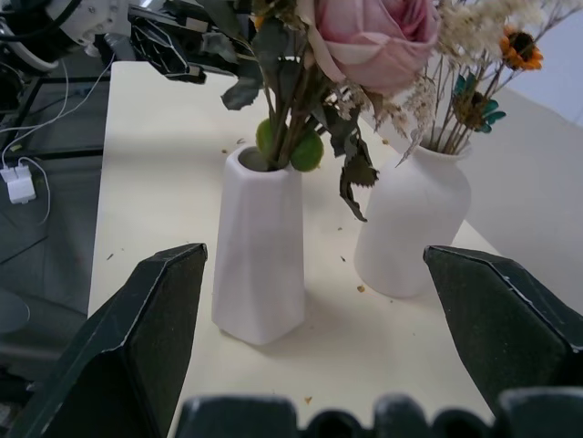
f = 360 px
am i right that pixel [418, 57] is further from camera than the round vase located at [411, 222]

nope

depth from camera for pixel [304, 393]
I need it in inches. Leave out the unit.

9.8

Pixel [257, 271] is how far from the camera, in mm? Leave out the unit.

242

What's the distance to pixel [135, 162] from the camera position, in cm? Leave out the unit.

44.5

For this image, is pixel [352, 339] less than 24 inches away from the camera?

yep

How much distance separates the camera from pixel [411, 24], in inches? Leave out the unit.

6.2

